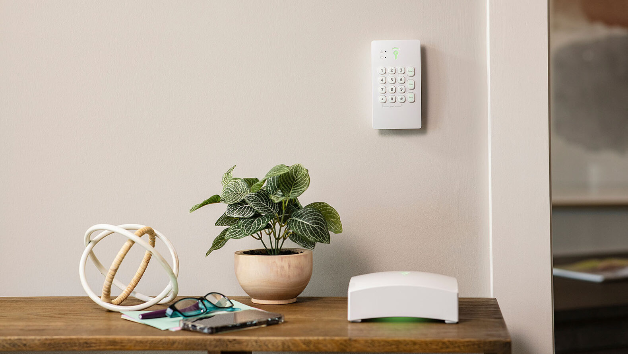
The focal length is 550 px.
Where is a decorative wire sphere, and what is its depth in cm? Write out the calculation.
Position in the image: (119, 259)
Opposite edges: (85, 247), (177, 288)
Size in pixels = sqrt((177 - 85)**2 + (288 - 247)**2) = 101 px
Actual size ~ 16.4 cm
Distance from the camera = focal length * actual size / size in pixels = 550 * 16.4 / 101 = 89.3 cm
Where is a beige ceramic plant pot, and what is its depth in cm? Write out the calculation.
Position in the image: (274, 275)
Opposite edges: (235, 276), (311, 273)
Size in pixels = sqrt((311 - 235)**2 + (276 - 273)**2) = 76 px
Actual size ~ 12.4 cm
Distance from the camera = focal length * actual size / size in pixels = 550 * 12.4 / 76 = 89.7 cm
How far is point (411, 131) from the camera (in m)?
1.034
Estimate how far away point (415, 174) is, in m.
1.034
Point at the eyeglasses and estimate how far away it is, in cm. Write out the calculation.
Position in the image: (192, 306)
Opposite edges: (138, 316), (230, 301)
Size in pixels = sqrt((230 - 138)**2 + (316 - 301)**2) = 93 px
Actual size ~ 14.2 cm
Distance from the camera = focal length * actual size / size in pixels = 550 * 14.2 / 93 = 84.0 cm
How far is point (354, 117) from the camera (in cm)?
104.4
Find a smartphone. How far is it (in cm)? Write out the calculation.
Position in the image: (231, 321)
Opposite edges: (180, 325), (282, 316)
Size in pixels = sqrt((282 - 180)**2 + (325 - 316)**2) = 102 px
Actual size ~ 14.5 cm
Distance from the camera = focal length * actual size / size in pixels = 550 * 14.5 / 102 = 78.2 cm
